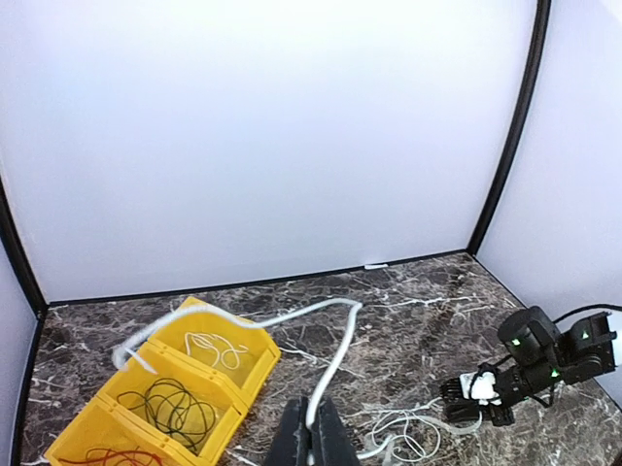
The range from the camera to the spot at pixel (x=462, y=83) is 651 millimetres.
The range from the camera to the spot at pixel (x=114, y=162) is 502 millimetres.
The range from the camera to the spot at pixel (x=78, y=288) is 599 millimetres.
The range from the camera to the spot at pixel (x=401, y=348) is 598 millimetres.
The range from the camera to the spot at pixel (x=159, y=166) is 539 millimetres.
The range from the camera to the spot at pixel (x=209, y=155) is 562 millimetres.
